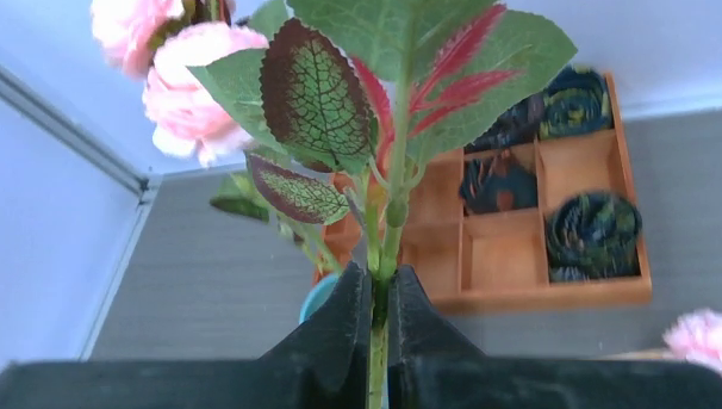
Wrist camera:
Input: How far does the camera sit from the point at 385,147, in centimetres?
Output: Around 11.0 cm.
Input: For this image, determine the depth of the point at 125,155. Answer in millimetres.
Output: About 887 mm.
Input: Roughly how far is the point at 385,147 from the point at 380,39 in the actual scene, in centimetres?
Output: Best guess: 2.6 cm.
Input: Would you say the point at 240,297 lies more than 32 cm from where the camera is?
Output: yes
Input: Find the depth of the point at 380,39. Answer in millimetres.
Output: Close to 91 mm.
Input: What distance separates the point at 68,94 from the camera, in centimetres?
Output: About 77.2 cm from the camera.
